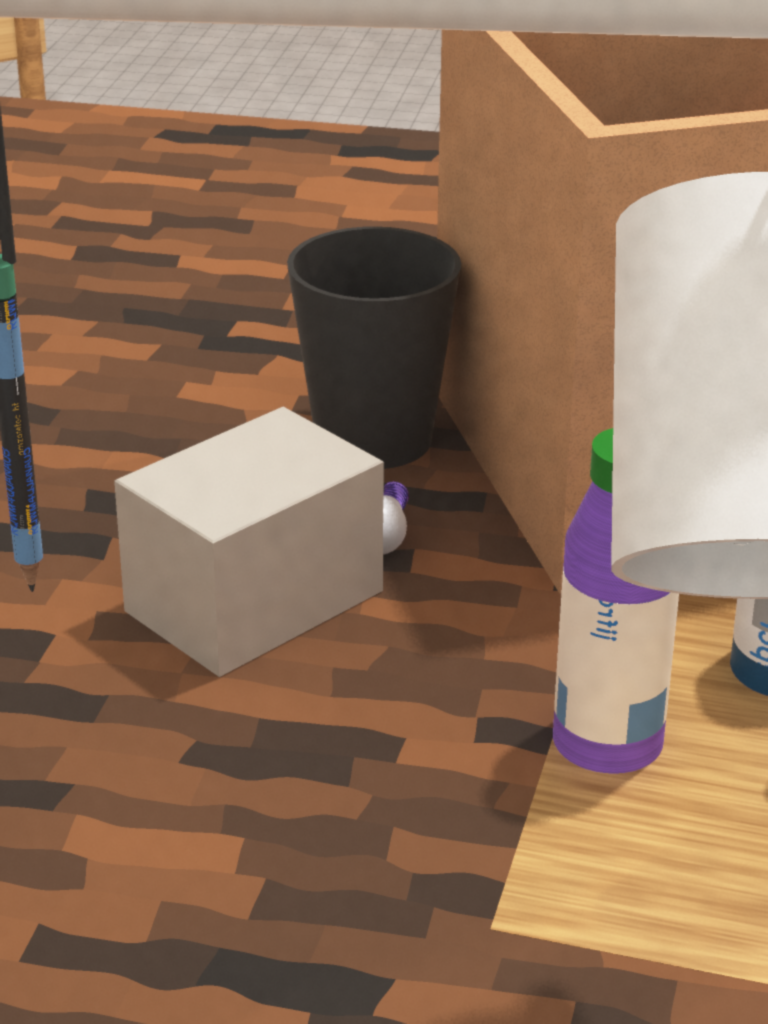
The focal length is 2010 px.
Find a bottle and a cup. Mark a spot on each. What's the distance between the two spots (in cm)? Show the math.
Bottle: pixel (609, 643), depth ~ 77.7 cm
Cup: pixel (375, 340), depth ~ 96.1 cm
Offset in the image plane ~ 16.1 cm
Depth offset = 96.1 - 77.7 = 18.4 cm
Distance = sqrt(offset in the image plane**2 + depth offset**2) = sqrt(16.1**2 + 18.4**2) = 24.4 cm
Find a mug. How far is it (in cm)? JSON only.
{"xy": [692, 389], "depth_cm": 55.1}
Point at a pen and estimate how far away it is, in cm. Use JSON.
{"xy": [17, 435], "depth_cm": 61.3}
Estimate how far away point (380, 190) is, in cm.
130.8
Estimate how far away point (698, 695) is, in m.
0.855
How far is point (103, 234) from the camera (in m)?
1.248
